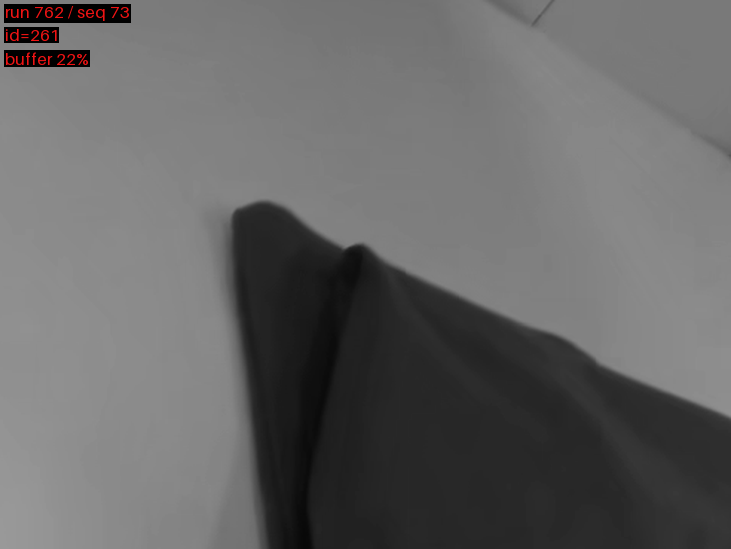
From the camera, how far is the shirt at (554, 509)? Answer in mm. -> 338 millimeters
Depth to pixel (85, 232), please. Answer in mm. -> 303 millimeters
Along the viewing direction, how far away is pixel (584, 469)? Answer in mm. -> 372 millimeters
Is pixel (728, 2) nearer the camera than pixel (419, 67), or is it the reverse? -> pixel (419, 67)
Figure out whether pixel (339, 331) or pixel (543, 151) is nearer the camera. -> pixel (339, 331)
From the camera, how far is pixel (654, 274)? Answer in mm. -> 649 millimeters
